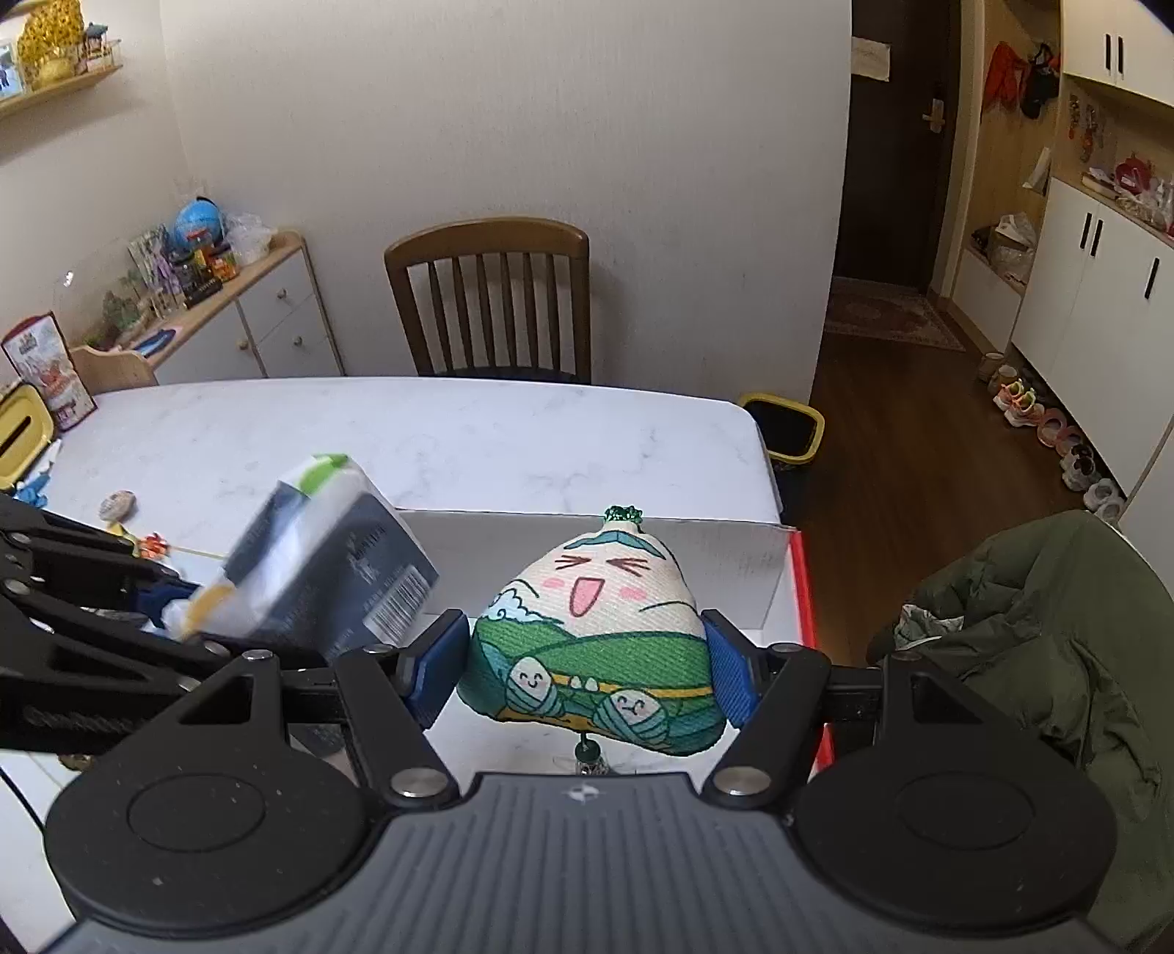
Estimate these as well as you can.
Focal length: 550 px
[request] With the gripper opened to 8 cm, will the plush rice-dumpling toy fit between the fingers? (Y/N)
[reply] Y
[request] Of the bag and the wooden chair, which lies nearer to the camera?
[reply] The bag, it seems.
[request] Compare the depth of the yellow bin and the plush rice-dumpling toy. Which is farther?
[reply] The farther one is the yellow bin.
